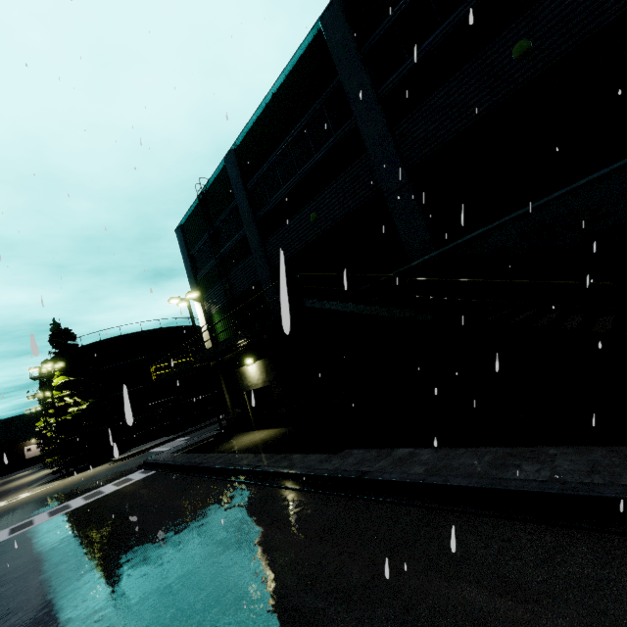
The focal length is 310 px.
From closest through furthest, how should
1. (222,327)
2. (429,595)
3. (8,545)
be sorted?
(429,595), (8,545), (222,327)

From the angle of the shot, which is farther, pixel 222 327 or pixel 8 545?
pixel 222 327

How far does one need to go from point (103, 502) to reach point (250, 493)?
969 cm

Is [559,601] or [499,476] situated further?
[499,476]

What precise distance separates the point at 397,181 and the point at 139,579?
12.4 m

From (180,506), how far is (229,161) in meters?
16.0

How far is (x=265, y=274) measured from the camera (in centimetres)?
1600

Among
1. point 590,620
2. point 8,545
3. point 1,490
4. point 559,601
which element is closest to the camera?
point 590,620

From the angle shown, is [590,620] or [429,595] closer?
[590,620]

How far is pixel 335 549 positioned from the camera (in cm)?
549

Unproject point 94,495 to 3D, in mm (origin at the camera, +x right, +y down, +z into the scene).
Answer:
(-11557, 9592, 16547)

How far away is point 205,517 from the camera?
28.7 ft

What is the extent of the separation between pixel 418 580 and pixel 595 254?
7848 millimetres

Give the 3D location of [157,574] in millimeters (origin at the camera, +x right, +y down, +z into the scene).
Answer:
(-3265, 5456, 6551)

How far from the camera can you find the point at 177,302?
21.9 metres

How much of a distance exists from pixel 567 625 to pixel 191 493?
11393 millimetres

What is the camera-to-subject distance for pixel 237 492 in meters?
9.97

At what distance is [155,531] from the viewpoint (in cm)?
891

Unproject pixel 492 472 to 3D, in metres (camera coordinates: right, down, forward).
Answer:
(3.31, 2.95, 5.81)

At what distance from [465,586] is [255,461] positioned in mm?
9219

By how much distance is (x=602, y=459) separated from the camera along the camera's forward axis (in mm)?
5129

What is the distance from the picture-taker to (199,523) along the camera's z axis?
27.8ft

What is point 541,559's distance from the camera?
3947mm
